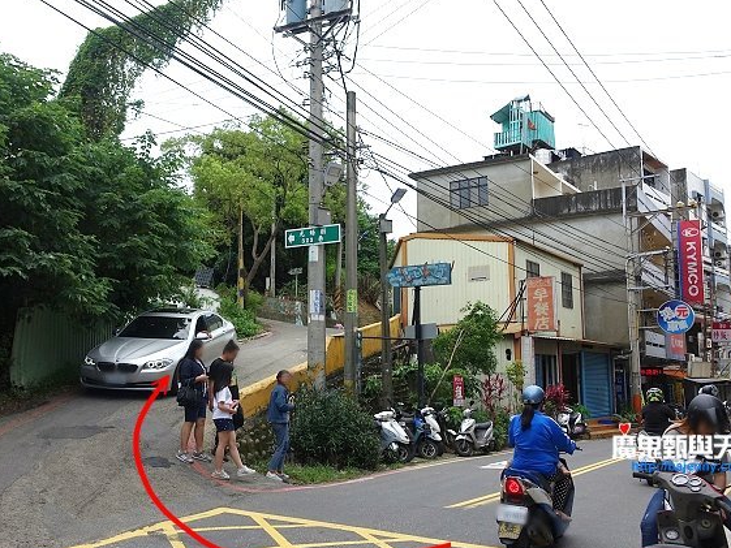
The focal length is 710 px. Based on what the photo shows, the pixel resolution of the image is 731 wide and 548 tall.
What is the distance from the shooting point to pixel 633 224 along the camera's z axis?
3317cm

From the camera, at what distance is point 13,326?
13.0 meters

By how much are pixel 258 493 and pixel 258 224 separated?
26.6 meters

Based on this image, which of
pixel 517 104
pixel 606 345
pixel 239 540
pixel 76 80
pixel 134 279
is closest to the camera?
pixel 239 540

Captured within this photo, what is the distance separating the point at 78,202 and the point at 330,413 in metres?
6.12

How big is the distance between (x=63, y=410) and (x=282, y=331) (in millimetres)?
17702

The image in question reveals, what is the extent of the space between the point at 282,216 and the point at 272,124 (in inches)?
174

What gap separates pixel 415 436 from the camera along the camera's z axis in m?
15.3

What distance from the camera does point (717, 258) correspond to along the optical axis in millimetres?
43658

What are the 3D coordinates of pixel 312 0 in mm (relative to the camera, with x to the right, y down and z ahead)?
(-1119, -5723, 14890)

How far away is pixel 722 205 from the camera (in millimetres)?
46862

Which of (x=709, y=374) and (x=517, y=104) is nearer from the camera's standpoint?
(x=709, y=374)

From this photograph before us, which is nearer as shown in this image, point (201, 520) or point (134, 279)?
point (201, 520)

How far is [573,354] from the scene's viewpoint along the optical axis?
2995cm

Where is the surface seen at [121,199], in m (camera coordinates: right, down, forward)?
(-4.98, -1.52, 14.45)

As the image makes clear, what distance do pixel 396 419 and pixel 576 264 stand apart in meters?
18.0

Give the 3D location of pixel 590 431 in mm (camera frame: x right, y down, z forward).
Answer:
(8227, 5758, 26222)

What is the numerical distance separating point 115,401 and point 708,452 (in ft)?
36.1

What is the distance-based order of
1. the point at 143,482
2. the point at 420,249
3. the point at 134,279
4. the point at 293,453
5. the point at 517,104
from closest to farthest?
the point at 143,482 → the point at 293,453 → the point at 134,279 → the point at 420,249 → the point at 517,104

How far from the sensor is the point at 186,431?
35.8 ft

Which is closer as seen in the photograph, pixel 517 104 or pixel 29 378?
pixel 29 378

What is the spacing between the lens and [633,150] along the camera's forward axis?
38408mm

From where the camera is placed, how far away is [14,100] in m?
12.4
